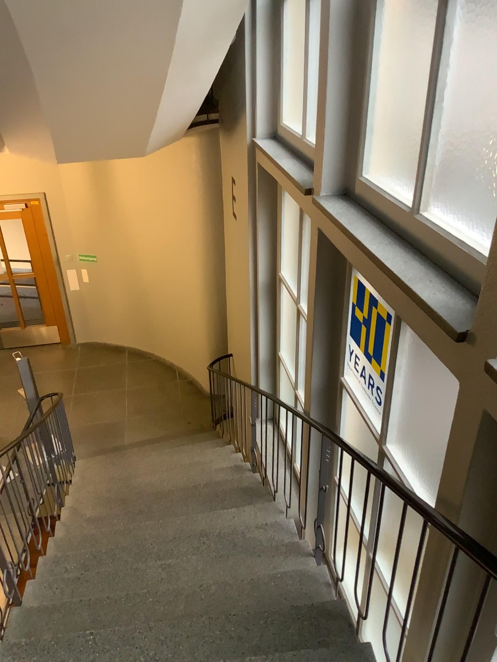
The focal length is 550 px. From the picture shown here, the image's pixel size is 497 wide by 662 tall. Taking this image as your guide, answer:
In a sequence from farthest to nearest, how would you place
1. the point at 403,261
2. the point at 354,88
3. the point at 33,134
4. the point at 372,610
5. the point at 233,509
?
the point at 33,134, the point at 233,509, the point at 354,88, the point at 372,610, the point at 403,261

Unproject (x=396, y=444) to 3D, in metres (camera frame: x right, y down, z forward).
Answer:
(0.76, 0.62, 2.81)

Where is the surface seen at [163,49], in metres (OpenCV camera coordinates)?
(-0.45, -1.48, 2.95)

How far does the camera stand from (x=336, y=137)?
112 inches

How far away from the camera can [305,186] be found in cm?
320

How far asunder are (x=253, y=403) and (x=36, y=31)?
3089mm

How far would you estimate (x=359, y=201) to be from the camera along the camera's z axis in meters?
2.80

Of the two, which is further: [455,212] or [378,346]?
[378,346]

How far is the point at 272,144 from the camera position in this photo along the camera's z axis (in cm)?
411

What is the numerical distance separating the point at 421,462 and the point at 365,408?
1.85 ft

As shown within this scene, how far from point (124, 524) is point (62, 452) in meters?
1.38

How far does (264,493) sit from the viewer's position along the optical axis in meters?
4.28

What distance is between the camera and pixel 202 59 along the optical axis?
331cm

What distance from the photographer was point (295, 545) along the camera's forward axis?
336 cm

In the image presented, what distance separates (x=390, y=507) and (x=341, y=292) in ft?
4.23

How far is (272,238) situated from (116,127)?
159 cm

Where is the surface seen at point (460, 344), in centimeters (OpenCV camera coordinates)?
(67, 6, 173)

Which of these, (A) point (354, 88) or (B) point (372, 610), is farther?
(A) point (354, 88)

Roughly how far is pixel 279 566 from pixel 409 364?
1.40 meters

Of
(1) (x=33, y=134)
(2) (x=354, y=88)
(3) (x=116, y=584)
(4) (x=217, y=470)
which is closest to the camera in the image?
(2) (x=354, y=88)

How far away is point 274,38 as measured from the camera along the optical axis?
4062mm

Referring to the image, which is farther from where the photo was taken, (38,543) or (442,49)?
(38,543)

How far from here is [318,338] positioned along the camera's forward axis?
3.51 meters
